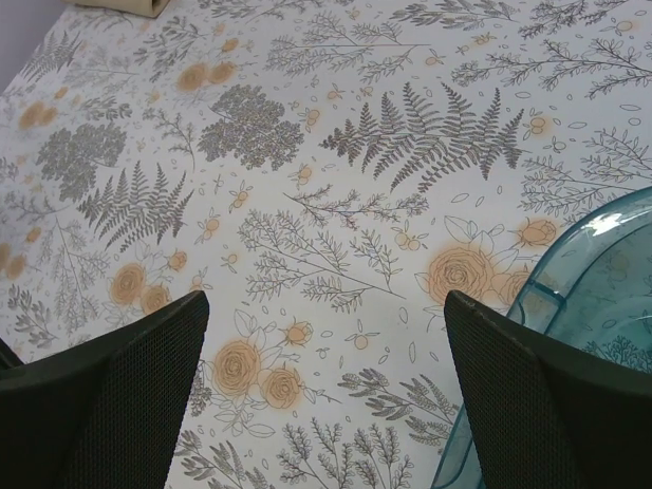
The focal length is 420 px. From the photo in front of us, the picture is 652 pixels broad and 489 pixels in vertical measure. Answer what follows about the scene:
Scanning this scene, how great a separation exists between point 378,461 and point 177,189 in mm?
296

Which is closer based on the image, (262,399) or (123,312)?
(262,399)

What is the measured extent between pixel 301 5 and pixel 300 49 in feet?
0.206

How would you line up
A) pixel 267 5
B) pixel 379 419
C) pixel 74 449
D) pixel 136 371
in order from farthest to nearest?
pixel 267 5 > pixel 379 419 > pixel 136 371 > pixel 74 449

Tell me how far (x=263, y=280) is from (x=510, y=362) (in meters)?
0.247

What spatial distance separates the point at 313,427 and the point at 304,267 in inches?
4.39

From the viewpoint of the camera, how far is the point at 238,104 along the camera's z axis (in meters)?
0.413

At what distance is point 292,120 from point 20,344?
1.120ft

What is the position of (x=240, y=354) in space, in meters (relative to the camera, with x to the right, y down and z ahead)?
(-0.063, 0.081, 0.307)

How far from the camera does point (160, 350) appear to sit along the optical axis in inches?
4.25

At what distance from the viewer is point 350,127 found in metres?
0.348

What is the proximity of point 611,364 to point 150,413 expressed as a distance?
0.104 m

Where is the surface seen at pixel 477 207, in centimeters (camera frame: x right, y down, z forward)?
(10.3, -2.5, 28.1)

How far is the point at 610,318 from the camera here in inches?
8.81

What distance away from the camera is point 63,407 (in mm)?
70

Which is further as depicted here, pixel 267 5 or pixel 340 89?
pixel 267 5

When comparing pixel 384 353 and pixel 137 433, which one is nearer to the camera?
pixel 137 433

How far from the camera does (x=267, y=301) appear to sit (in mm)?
315

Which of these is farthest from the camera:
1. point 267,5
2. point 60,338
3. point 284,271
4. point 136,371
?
point 267,5

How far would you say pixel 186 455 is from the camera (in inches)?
11.51

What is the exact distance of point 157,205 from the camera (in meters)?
0.402

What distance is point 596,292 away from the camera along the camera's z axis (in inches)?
8.84

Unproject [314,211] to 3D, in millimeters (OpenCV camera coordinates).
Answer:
(-9, -26, 330)
